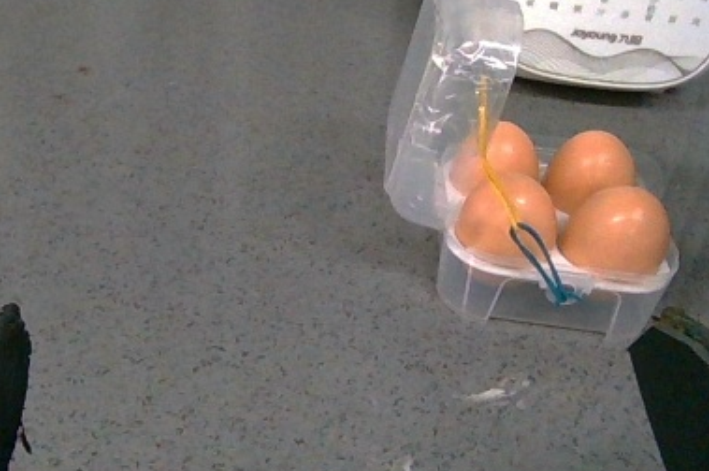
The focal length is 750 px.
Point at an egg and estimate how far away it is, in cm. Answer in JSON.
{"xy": [616, 232], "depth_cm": 30.6}
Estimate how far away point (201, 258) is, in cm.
35.9
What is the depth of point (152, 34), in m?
0.603
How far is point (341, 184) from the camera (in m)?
0.424
